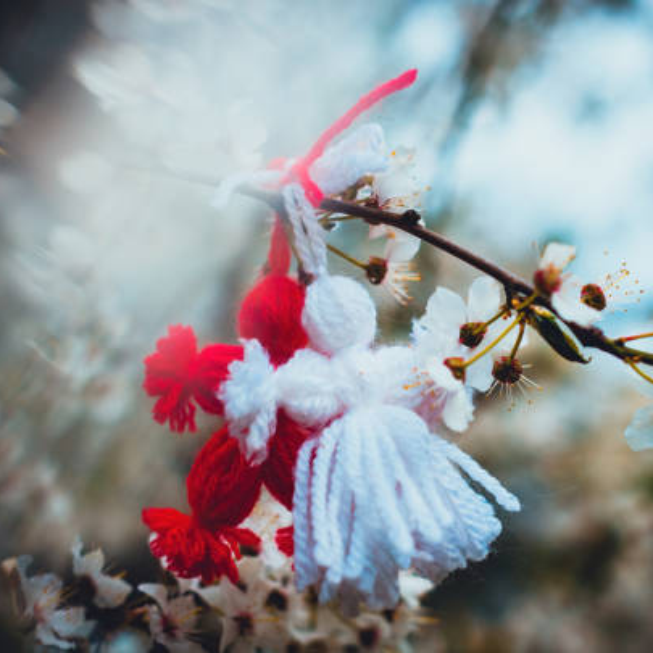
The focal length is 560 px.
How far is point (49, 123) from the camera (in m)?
0.125
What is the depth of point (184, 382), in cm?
8.3
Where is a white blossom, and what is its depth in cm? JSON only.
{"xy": [460, 342], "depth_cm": 9.1}
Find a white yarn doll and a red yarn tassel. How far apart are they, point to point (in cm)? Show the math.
White yarn doll: at (365, 455), depth ≈ 8.3 cm
Red yarn tassel: at (208, 515), depth ≈ 8.6 cm
Difference across the image ≈ 2.6 cm
Depth difference = 8.6 − 8.3 = 0.3 cm
Total distance = √(difference across the image² + depth difference²) = √(2.6² + 0.3²) = 2.6 cm
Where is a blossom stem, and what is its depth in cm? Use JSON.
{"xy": [461, 255], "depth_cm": 9.5}
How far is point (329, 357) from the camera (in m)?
0.090
